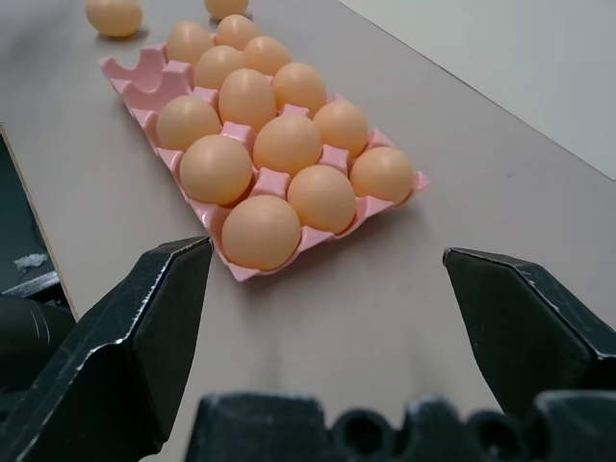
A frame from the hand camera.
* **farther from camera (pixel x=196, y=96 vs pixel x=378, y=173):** Pixel x=196, y=96
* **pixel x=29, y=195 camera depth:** 242 mm
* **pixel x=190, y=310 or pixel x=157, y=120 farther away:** Pixel x=157, y=120
